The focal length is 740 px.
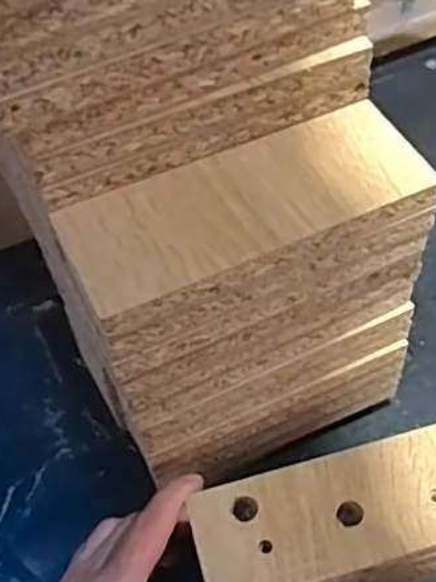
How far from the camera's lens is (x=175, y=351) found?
33.4 centimetres

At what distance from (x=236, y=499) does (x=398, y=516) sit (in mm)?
87

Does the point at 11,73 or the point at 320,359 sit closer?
the point at 11,73

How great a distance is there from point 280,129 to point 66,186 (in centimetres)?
10.5

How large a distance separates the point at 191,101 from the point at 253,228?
0.200 ft

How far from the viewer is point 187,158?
1.139 feet

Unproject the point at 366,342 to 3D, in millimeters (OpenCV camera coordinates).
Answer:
(83, 29, 407)

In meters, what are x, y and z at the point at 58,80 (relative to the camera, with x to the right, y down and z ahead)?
(-0.060, -0.079, 0.294)

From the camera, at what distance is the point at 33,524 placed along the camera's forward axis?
0.453 m

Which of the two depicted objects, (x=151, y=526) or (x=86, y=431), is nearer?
(x=151, y=526)

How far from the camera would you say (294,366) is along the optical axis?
1.293 feet

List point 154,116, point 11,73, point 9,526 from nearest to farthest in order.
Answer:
1. point 11,73
2. point 154,116
3. point 9,526

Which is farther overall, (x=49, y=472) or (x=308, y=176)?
(x=49, y=472)

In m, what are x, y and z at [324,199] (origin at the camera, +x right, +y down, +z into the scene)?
(0.047, -0.040, 0.328)

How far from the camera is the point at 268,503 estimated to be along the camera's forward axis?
1.269ft

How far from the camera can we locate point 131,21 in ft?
0.958

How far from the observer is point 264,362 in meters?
0.377

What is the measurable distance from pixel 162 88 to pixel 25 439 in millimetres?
270

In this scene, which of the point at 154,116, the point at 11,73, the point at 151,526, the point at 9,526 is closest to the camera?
the point at 11,73

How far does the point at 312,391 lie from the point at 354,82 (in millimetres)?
169

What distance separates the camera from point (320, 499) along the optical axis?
1.261 ft

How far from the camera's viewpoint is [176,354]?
336mm

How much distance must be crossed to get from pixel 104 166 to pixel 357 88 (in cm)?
12.9
